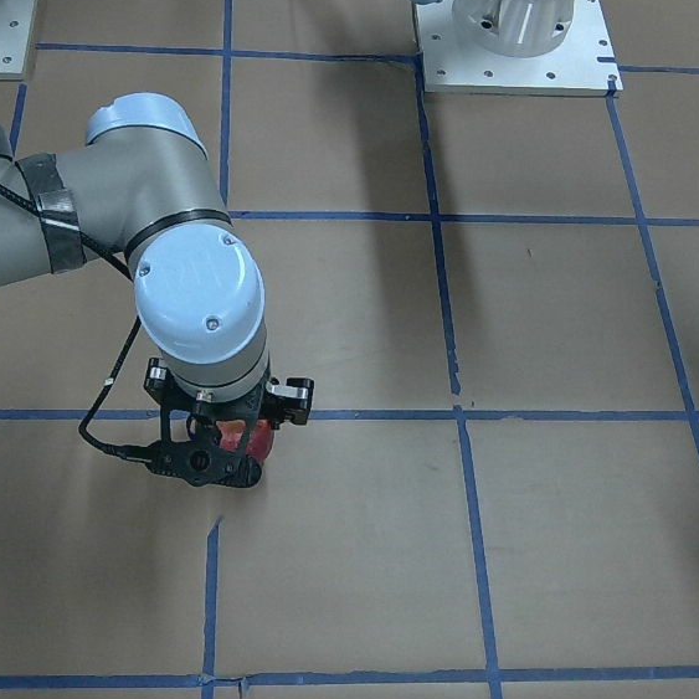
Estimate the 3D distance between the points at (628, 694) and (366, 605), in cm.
23.4
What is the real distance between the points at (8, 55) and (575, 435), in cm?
78.5
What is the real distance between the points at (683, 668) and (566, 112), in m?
0.638
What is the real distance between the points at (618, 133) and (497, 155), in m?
0.157
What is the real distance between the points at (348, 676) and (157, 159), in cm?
47.2
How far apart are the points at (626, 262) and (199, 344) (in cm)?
61.9
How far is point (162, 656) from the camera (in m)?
0.741
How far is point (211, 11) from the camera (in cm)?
112.1
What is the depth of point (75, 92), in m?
1.044
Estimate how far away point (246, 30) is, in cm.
111.0
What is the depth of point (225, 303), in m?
0.507
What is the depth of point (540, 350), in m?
0.905
